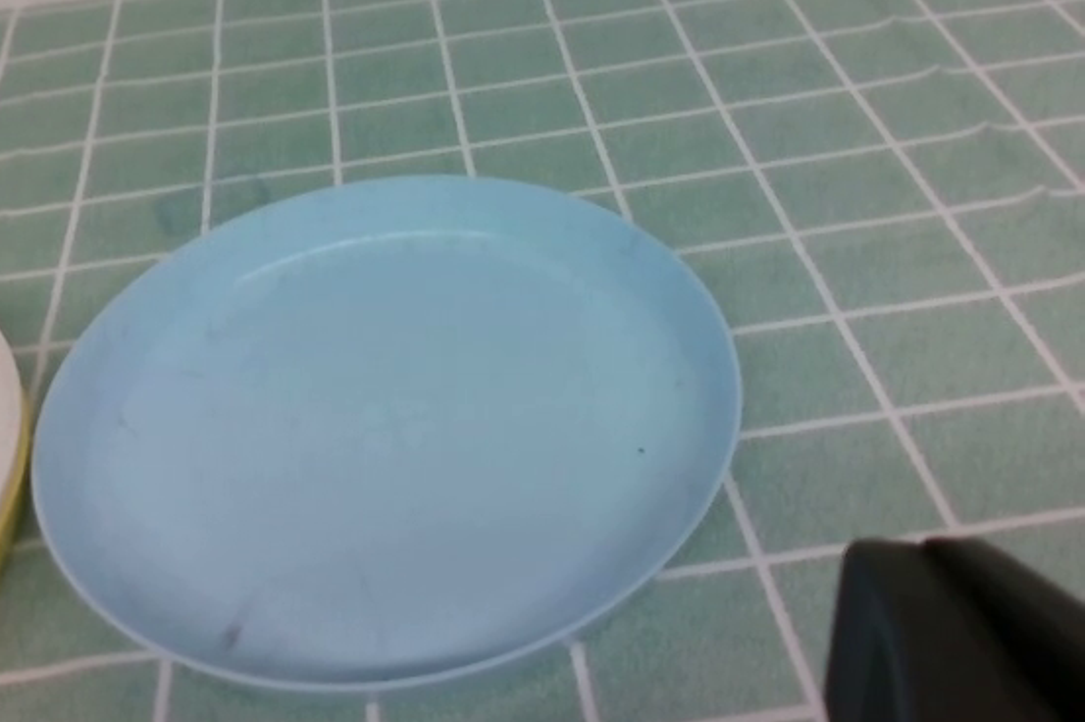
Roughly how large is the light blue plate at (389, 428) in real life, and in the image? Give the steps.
True size ≈ 19.0 cm
Edges: (34, 492), (738, 375)
Size in the image = √((738 - 34)² + (492 - 375)²) = 714 px
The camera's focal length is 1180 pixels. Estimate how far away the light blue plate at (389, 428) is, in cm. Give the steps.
Depth = focal length × true size / size in the image = 1180 × 19.0 / 714 = 31.4 cm
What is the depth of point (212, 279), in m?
0.379
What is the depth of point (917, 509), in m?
0.302
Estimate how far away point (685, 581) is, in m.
0.291
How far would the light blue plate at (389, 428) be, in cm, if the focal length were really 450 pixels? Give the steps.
Depth = focal length × true size / size in the image = 450 × 19.0 / 714 = 12.0 cm
